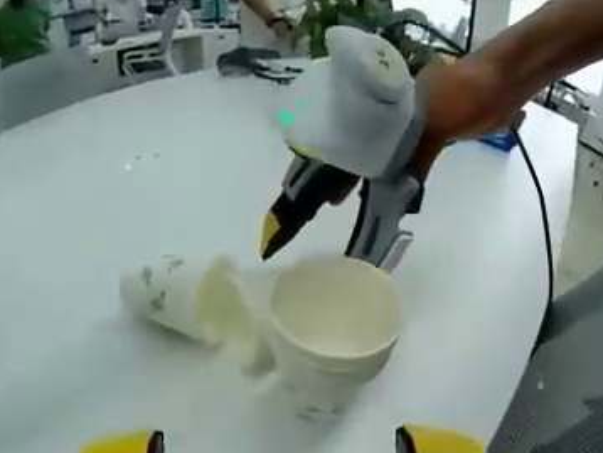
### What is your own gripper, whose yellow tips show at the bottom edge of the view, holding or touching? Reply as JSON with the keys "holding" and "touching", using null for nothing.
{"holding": null, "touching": null}

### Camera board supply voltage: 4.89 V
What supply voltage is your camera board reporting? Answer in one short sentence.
The camera board supply voltage is 4.89 V.

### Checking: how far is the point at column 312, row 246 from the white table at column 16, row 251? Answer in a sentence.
The distance separating the point at column 312, row 246 and the white table at column 16, row 251 is roughly 38.0 cm.

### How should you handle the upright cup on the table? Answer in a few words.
Grip gently to avoid crushing it.

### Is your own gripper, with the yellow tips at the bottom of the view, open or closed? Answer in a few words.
It is open.

